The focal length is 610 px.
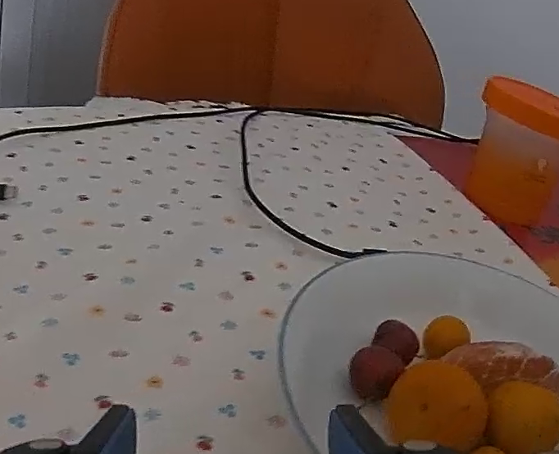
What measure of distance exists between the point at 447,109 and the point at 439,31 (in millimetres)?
171

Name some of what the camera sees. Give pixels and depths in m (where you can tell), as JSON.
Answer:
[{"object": "orange chair", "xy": [268, 30], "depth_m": 0.785}, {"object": "white plate", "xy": [448, 284], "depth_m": 0.327}, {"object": "black cable", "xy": [243, 170]}]

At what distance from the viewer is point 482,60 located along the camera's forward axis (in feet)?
3.67

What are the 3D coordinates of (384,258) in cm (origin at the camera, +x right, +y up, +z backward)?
(5.5, -1.6, -31.6)

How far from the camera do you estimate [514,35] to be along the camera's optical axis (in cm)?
104.2

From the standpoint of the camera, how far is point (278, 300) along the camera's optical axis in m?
0.33

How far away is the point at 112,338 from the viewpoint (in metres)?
0.27

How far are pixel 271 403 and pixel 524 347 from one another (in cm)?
11.9

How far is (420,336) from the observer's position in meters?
0.31

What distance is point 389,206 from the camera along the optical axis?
18.37 inches

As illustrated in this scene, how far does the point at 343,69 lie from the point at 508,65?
431 mm

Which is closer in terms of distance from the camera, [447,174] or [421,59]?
[447,174]

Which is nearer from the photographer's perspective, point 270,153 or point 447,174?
point 270,153

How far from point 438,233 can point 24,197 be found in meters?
0.29

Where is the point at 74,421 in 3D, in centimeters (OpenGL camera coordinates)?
(-8.2, -7.8, -22.7)

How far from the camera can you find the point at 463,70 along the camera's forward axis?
46.12 inches

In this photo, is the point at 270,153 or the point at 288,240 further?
the point at 270,153

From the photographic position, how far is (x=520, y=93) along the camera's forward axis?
480 mm
